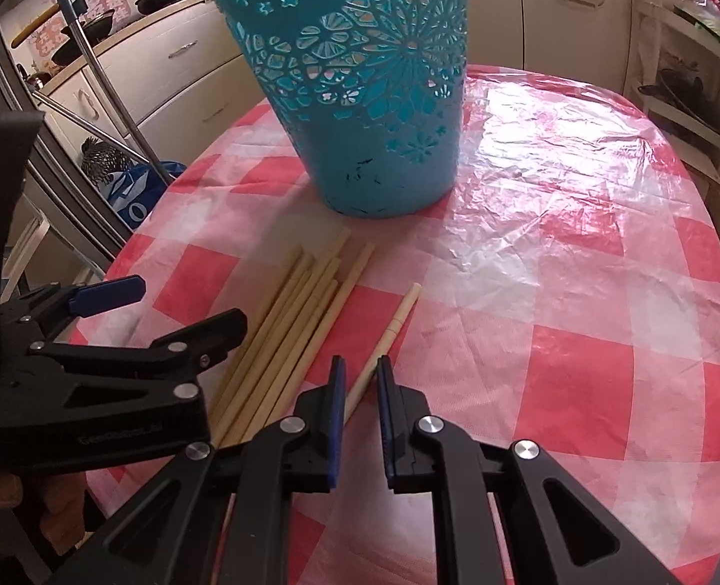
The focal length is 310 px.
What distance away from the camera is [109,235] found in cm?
44.3

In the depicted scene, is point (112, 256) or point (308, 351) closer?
point (308, 351)

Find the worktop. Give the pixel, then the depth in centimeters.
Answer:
(585, 306), 12.1 centimeters

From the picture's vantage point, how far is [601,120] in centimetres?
19.3

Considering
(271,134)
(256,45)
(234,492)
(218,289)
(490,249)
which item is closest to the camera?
(234,492)

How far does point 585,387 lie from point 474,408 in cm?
5.2

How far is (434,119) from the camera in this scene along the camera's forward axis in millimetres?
129

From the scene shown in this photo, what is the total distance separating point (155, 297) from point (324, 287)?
0.13 metres

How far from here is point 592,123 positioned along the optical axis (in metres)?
0.19

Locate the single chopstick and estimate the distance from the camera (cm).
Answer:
(395, 327), 13.9 cm

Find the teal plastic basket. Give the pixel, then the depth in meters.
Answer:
[360, 96], 0.111 meters

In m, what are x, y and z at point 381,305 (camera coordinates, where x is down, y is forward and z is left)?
(0.006, 0.148, -0.010)

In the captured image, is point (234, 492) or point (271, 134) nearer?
point (234, 492)

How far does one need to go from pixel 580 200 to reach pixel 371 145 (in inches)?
5.46

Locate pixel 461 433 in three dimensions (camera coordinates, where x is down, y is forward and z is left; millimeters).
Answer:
(38, 73, -27)

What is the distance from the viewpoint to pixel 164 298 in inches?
7.20

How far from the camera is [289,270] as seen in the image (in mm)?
172

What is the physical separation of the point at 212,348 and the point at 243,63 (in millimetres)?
1454

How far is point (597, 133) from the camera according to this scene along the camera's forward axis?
0.18m

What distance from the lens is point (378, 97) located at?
0.11 meters
